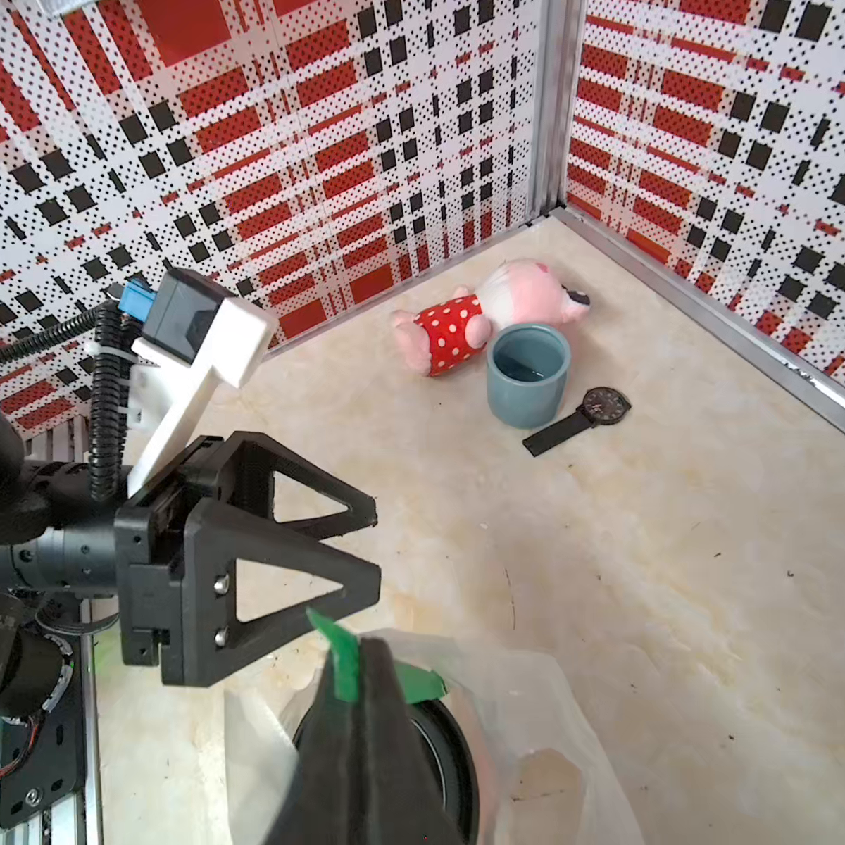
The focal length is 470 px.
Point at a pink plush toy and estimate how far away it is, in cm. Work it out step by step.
Position in the image: (440, 336)
Endpoints: (399, 348), (560, 284)
Size in pixels = √((560 − 399)² + (348 − 284)²) = 173 px
True size ≈ 17.6 cm
Depth = focal length × true size ÷ size in pixels = 470 × 17.6 ÷ 173 = 47.8 cm
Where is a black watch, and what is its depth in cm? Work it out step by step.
Position in the image: (604, 406)
Endpoints: (526, 438), (625, 397)
Size in pixels = √((625 − 526)² + (438 − 397)²) = 107 px
True size ≈ 10.7 cm
Depth = focal length × true size ÷ size in pixels = 470 × 10.7 ÷ 107 = 47.0 cm
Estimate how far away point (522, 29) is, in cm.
55.3
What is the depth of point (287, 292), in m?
0.658
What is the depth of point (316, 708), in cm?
8.2
